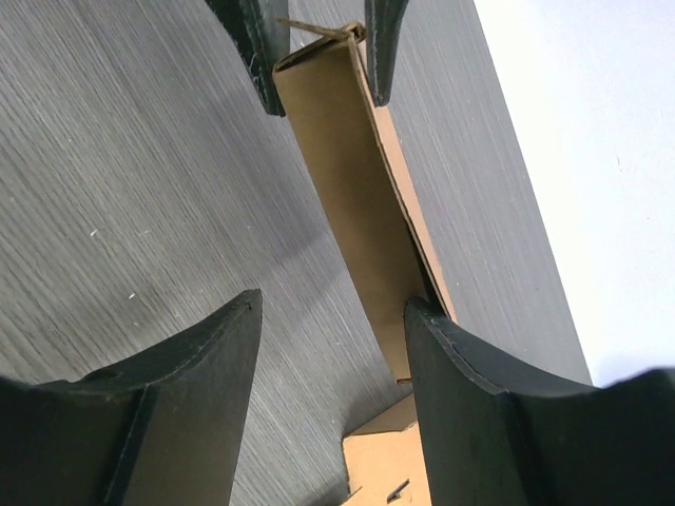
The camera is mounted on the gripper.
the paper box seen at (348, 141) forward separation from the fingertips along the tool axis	2.0 cm.
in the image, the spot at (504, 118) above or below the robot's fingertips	Above.
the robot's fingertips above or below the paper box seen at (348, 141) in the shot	Below.
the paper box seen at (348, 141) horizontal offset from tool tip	Right: 0.5 cm.
